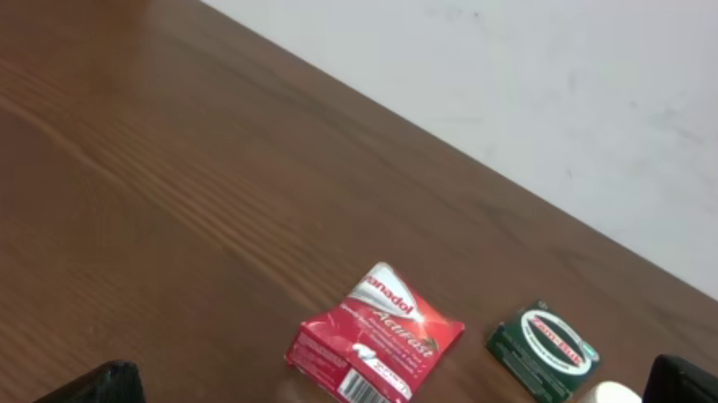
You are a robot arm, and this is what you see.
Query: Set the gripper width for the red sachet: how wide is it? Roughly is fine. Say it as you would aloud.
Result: Six centimetres
